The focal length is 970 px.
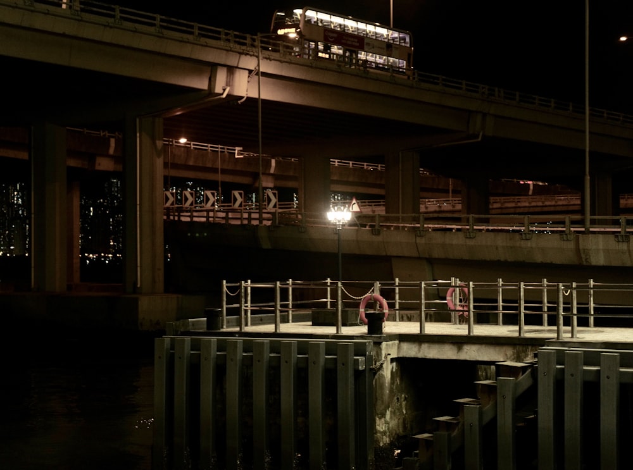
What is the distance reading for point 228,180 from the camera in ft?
256

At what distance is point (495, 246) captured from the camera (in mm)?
38781

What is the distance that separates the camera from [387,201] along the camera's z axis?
63.4 meters

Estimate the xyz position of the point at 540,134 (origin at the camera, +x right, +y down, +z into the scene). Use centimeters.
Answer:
(1463, -658, 6312)

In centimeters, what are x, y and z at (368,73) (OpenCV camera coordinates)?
(280, -869, 5175)

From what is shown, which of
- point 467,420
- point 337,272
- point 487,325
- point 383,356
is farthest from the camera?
point 337,272

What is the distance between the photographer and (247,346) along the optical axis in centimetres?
1619

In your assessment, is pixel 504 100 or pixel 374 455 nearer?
pixel 374 455

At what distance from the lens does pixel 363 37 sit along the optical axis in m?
55.2

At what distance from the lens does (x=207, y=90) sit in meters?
44.7

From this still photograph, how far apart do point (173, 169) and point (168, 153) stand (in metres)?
4.29

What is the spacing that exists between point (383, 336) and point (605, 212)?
204 ft

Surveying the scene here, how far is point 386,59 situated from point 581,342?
4286cm

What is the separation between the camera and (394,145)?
6222 cm

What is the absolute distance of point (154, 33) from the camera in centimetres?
4081

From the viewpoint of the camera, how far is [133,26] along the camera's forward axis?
4003cm

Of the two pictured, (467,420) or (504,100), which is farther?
(504,100)

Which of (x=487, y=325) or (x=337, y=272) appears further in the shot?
(x=337, y=272)

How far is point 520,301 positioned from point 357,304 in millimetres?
30182

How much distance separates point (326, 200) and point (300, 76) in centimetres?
1659

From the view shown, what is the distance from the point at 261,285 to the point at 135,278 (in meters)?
29.2

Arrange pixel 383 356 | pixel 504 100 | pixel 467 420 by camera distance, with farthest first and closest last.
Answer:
pixel 504 100, pixel 383 356, pixel 467 420

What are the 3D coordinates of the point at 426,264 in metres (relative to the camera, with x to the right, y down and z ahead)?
(4.87, 1.31, 42.59)
